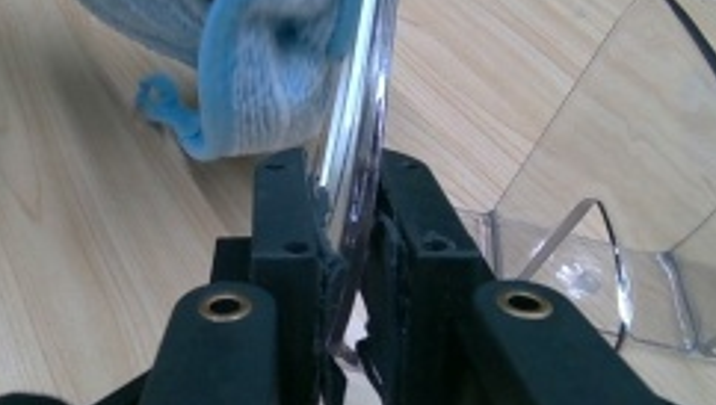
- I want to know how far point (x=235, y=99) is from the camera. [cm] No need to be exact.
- about 17 cm
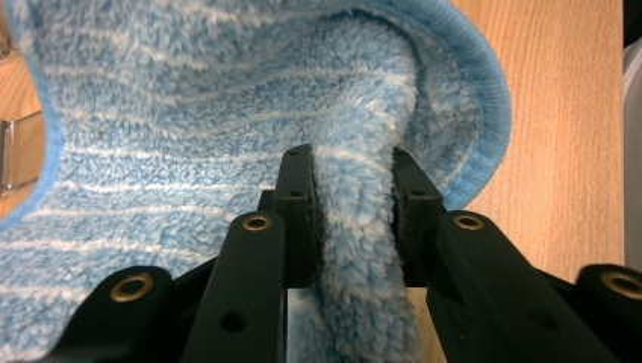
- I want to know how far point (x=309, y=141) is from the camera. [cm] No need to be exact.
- about 11 cm
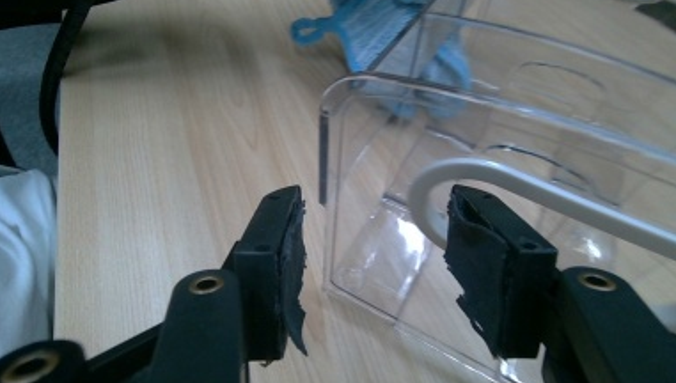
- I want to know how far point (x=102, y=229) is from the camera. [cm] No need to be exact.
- about 23 cm
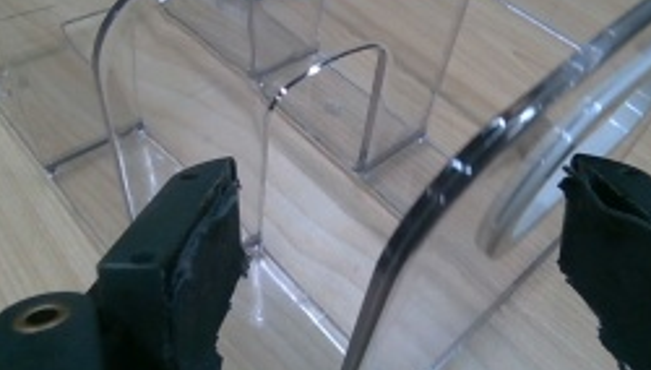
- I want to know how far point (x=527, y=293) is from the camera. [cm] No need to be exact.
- about 22 cm
